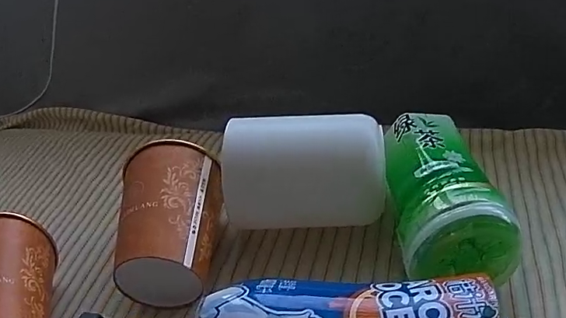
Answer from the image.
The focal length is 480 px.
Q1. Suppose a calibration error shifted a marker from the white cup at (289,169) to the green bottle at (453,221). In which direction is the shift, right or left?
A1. right

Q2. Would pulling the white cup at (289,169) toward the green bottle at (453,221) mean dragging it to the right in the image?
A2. yes

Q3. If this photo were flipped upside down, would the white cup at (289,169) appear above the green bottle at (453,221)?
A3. no

